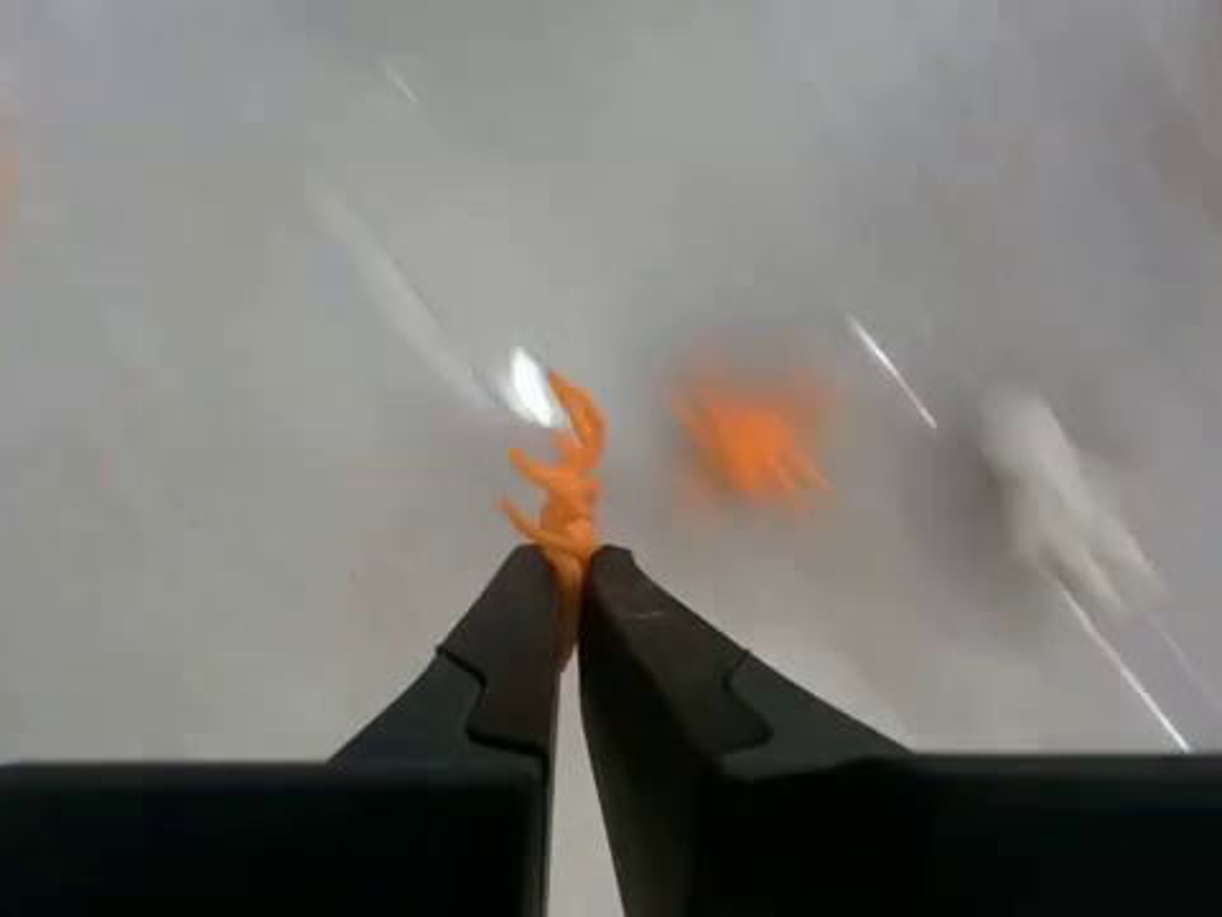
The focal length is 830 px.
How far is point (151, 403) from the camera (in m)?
0.175
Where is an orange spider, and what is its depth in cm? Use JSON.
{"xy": [754, 429], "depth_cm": 14.5}
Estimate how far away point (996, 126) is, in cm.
13.2
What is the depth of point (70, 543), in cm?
18.4
